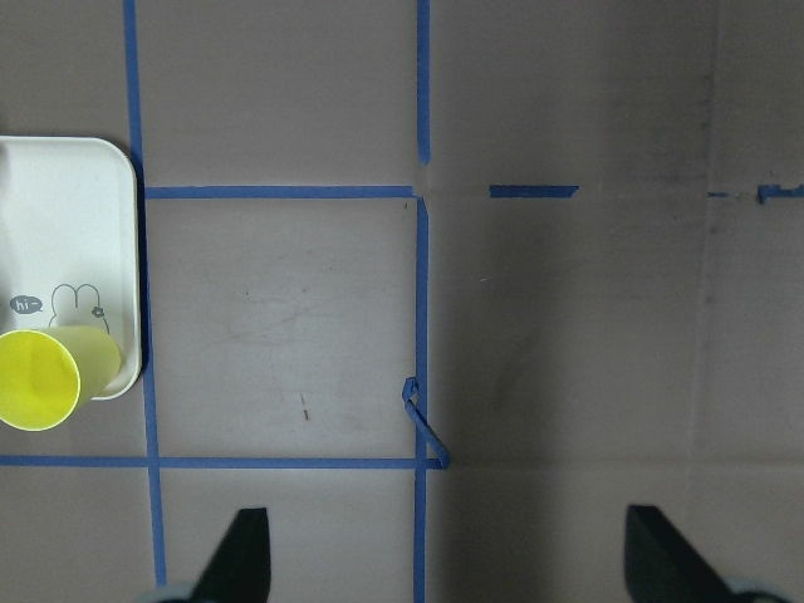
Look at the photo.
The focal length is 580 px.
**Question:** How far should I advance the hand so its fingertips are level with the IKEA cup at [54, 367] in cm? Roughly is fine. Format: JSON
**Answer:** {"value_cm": 32}

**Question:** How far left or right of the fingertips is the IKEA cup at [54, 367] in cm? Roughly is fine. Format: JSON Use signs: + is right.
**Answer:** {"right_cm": -30}

